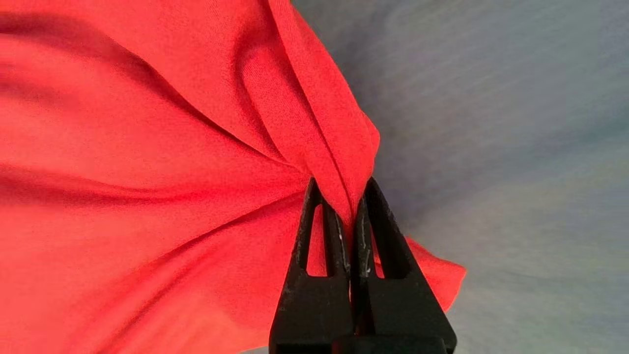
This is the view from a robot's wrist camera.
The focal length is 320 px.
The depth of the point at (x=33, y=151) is 0.14 m.
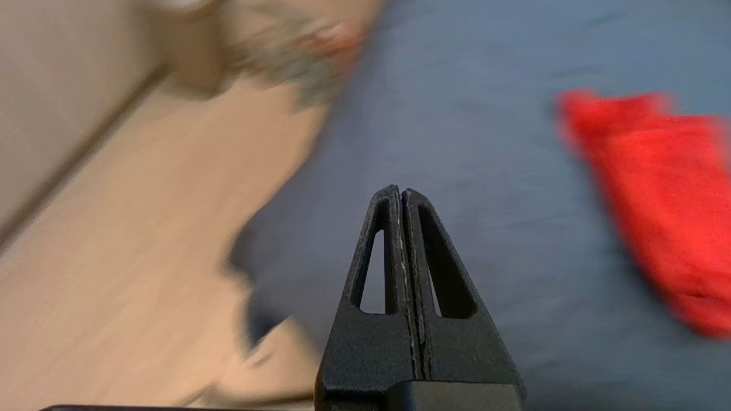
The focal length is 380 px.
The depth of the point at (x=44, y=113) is 0.85 m.
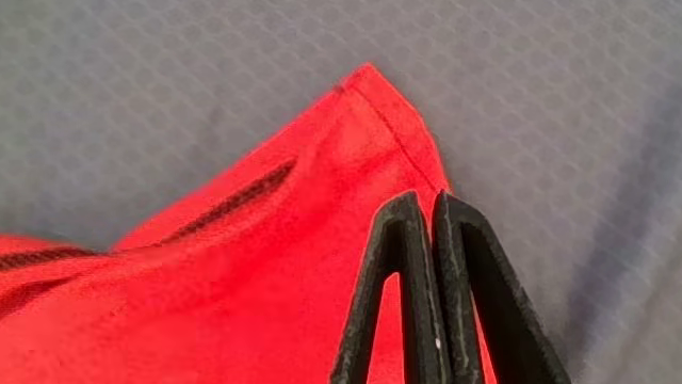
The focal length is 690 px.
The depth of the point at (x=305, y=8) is 0.24 m.
